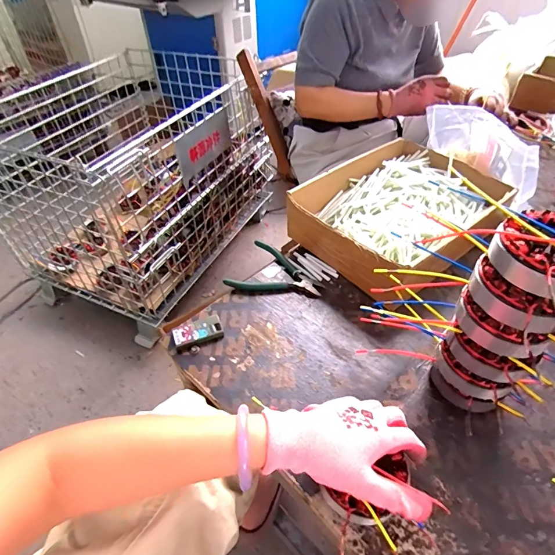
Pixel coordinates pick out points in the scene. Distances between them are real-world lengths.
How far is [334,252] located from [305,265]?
0.166 ft

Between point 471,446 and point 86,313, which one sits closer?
point 471,446

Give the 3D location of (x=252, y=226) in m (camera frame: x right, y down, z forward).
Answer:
(-0.103, -0.212, 1.546)

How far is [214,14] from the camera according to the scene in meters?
1.578

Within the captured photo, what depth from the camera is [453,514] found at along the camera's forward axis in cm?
36.6

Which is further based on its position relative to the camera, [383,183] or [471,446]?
[383,183]

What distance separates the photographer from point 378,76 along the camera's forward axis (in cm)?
92.7

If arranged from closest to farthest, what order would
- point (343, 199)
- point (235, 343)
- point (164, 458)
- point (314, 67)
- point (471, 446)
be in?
point (164, 458) → point (471, 446) → point (235, 343) → point (343, 199) → point (314, 67)

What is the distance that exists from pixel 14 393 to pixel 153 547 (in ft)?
3.580

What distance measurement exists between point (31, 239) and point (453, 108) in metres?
1.269

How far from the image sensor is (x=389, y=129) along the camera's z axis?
3.287 ft

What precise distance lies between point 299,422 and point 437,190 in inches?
20.06

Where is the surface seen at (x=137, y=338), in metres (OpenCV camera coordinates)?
(-0.441, 0.191, 1.165)

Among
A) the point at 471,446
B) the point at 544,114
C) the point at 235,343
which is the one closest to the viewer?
the point at 471,446

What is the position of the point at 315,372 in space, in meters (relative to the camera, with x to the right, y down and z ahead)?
(0.049, 0.123, 0.479)

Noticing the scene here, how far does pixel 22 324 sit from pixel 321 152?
3.864ft

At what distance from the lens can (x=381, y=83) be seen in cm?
94.1

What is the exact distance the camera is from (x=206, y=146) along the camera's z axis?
1.055 meters

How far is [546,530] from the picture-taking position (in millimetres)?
356

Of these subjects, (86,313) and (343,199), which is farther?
(86,313)

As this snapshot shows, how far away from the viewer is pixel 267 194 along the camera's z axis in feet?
4.994

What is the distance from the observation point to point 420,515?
1.012 ft

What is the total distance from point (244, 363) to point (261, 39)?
1.730 metres
